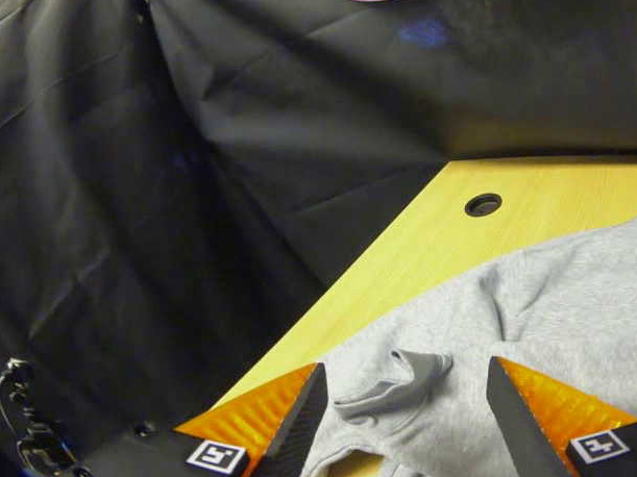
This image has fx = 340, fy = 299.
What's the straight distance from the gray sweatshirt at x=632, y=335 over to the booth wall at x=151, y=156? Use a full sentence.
The estimated distance from the booth wall at x=151, y=156 to the gray sweatshirt at x=632, y=335 is 819mm.
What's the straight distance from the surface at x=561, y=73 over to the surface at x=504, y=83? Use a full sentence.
The estimated distance from the surface at x=504, y=83 to the surface at x=561, y=73 is 79mm.
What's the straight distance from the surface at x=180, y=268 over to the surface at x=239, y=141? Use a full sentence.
The estimated distance from the surface at x=239, y=141 to the surface at x=180, y=268 is 328mm.
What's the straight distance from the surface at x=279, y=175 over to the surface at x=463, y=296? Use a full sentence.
The estimated distance from the surface at x=463, y=296 to the surface at x=279, y=175 is 454mm.
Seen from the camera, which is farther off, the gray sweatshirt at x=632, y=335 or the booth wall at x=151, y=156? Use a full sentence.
Between the booth wall at x=151, y=156 and the gray sweatshirt at x=632, y=335, the one that lies farther from the camera is the booth wall.
